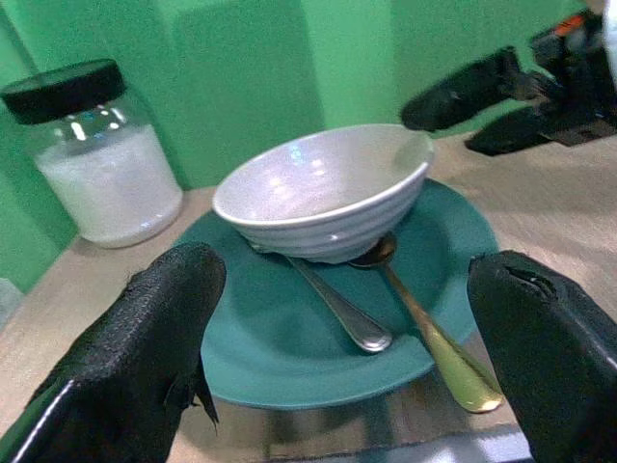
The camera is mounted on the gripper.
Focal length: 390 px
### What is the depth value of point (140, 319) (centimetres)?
6.5

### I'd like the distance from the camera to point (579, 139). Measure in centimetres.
20.0

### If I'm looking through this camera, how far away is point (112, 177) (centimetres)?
33.7

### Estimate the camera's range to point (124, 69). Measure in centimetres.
37.3

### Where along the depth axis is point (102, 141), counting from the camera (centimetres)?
32.8

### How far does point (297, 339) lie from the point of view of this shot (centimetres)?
23.4

